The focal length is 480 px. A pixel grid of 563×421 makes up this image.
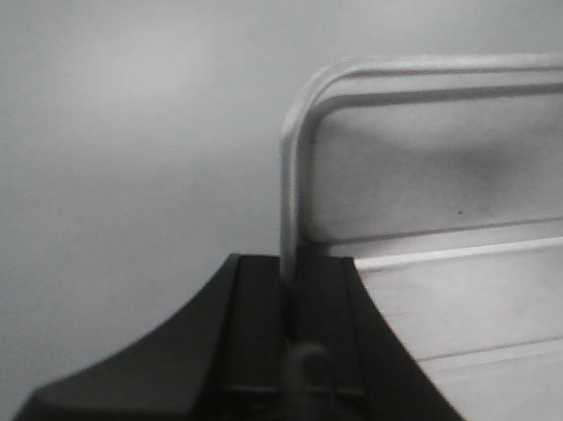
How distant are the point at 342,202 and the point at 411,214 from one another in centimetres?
2.6

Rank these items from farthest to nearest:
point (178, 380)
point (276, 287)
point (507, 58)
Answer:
point (507, 58), point (276, 287), point (178, 380)

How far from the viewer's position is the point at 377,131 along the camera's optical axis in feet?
0.48

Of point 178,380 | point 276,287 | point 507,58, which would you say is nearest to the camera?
point 178,380

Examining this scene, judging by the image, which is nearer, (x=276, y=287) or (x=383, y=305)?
(x=276, y=287)

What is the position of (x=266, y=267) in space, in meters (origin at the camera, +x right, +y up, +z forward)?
(-0.004, -0.014, 0.115)

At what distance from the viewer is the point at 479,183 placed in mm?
158

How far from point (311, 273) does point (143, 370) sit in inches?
1.91

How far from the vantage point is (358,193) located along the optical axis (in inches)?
5.90

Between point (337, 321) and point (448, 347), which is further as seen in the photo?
point (448, 347)

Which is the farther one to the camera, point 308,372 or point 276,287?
point 276,287

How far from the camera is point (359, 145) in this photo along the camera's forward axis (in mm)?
145

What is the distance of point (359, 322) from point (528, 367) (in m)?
0.13

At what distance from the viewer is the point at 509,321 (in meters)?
0.17

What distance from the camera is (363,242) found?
0.511 feet

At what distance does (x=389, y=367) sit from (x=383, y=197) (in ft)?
0.26

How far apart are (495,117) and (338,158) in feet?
0.17

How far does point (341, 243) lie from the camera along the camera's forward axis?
0.15 meters

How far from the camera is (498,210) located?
16.4cm

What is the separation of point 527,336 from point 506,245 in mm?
38

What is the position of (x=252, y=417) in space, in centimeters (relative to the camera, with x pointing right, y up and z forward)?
(-0.5, -3.3, 7.9)

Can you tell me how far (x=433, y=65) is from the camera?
133 millimetres

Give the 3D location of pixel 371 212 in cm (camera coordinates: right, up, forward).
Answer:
(2.9, -0.1, 15.3)
